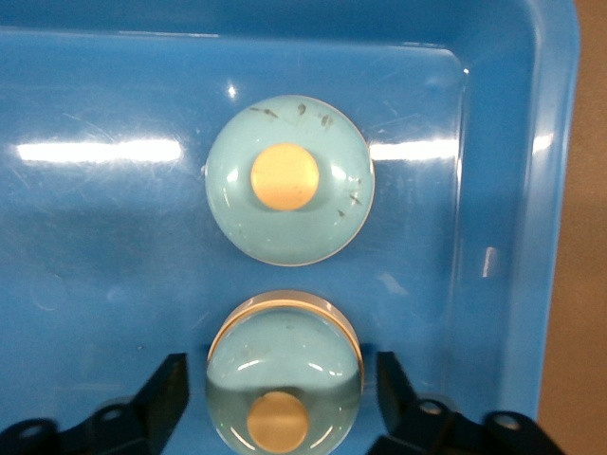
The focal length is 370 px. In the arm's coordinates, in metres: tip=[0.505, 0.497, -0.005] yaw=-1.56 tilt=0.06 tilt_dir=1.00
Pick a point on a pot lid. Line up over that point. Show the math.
Pot lid: pixel (289, 179)
Where the gripper would land: (281, 362)
Offset right in the image ≈ 0.009 m
Offset up in the image ≈ 0.079 m
Image right, in the arm's axes = (cos(yaw), sin(yaw)) = (cos(-1.56), sin(-1.56)) = (0.011, -1.000)
Image up, in the arm's axes = (-sin(yaw), cos(yaw)) = (1.000, 0.011)
Move = offset right × image right + offset up × image up = 0.009 × (0.011, -1.000) + 0.079 × (1.000, 0.011) = (0.079, -0.008) m
New position = tip + move = (0.505, 0.497) + (0.079, -0.008) = (0.584, 0.489) m
Length of the move = √(0.079² + (-0.008)²) = 0.079 m
Lined up before moving (within 0.02 m)? 0.079 ≥ 0.02, so no
